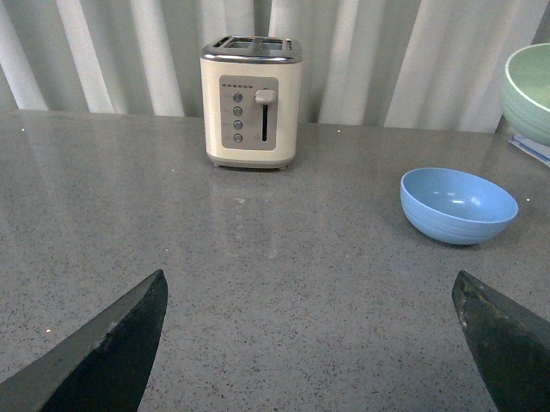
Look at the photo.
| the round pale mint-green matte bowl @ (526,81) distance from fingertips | 415 mm |
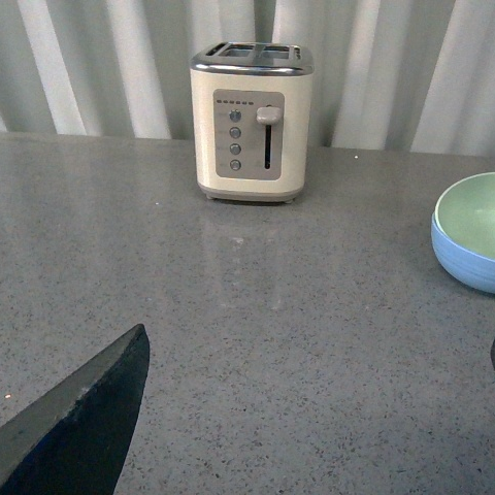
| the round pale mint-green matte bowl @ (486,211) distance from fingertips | 433 mm |
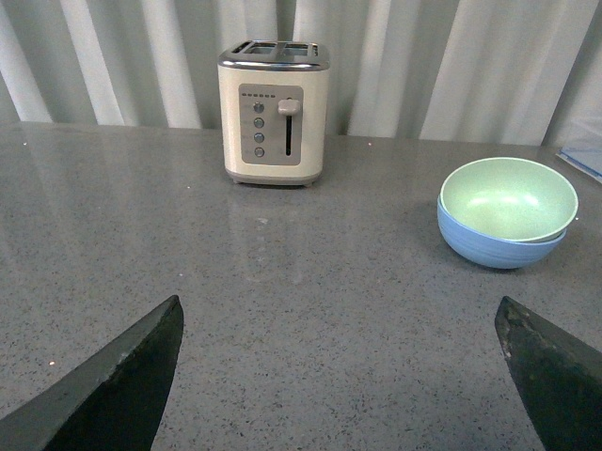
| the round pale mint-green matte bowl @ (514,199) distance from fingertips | 436 mm |
